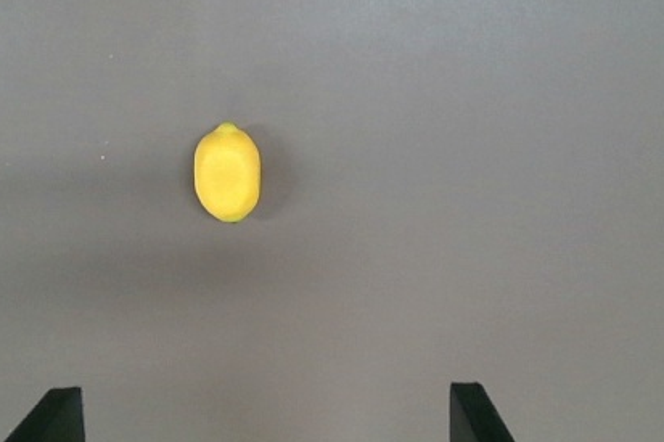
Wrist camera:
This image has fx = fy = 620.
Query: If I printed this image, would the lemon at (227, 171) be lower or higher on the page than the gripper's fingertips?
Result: In the image, the lemon at (227, 171) appears higher than the gripper's fingertips.
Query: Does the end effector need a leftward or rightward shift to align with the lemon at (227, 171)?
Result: That's left.
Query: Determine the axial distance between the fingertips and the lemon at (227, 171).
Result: 392 millimetres forward.
